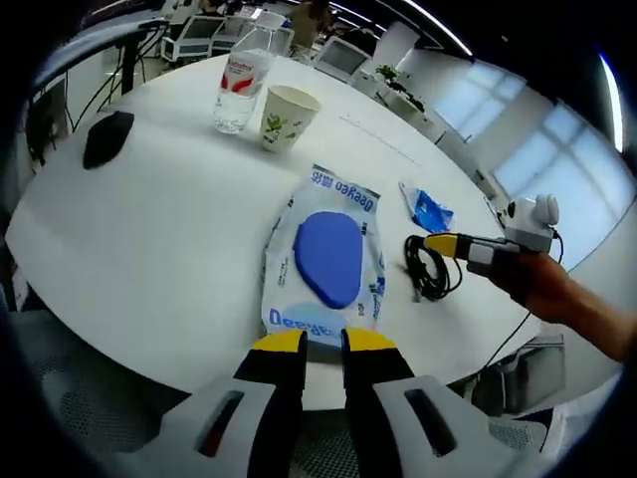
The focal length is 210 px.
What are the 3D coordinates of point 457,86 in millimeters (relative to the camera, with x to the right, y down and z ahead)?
(2720, -3095, 2824)

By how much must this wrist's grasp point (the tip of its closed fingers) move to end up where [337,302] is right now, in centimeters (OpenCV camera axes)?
(1.4, 0.7, 5.6)

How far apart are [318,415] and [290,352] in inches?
4.03

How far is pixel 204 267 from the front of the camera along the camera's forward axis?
0.147 metres

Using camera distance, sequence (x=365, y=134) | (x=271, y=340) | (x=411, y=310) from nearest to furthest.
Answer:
(x=271, y=340) < (x=411, y=310) < (x=365, y=134)

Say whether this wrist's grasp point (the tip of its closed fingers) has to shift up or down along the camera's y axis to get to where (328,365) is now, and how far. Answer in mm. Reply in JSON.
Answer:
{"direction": "down", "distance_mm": 57}

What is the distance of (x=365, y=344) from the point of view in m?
0.086

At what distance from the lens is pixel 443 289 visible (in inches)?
10.76

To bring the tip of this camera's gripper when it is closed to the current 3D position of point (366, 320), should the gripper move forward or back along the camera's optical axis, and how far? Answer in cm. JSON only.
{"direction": "forward", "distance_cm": 6.0}

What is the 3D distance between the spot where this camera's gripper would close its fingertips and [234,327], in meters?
0.067

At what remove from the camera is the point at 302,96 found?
23.9 centimetres

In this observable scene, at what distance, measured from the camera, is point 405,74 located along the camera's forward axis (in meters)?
4.493

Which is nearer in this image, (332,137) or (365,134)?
(332,137)

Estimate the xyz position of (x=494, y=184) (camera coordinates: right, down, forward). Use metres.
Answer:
(2.207, -0.683, 2.022)

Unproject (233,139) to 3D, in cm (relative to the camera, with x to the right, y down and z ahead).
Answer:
(-12.3, -13.1, 24.3)

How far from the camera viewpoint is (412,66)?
426.3cm

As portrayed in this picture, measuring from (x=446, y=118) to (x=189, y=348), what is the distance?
442.8 centimetres

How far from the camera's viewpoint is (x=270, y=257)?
0.541ft

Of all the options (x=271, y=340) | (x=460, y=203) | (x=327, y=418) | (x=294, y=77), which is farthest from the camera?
(x=460, y=203)

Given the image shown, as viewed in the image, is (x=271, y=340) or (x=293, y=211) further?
(x=293, y=211)

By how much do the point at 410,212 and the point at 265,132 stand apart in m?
0.283

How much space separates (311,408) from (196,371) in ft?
0.297

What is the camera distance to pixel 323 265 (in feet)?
0.637

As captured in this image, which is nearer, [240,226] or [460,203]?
[240,226]

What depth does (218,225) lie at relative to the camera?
0.568 ft

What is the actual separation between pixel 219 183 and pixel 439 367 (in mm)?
344

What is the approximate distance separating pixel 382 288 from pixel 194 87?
0.480m
